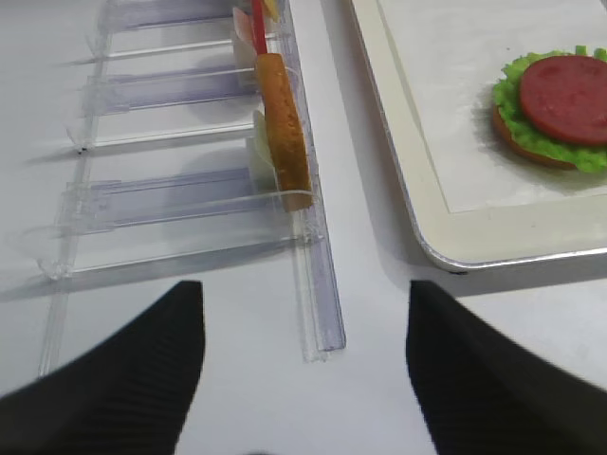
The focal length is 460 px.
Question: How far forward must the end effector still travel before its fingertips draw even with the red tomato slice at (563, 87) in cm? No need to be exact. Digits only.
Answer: 24

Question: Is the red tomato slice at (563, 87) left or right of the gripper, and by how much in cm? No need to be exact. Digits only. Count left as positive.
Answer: -19

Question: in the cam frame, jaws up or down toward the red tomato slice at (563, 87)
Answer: up

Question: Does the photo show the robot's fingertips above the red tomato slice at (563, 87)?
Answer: no

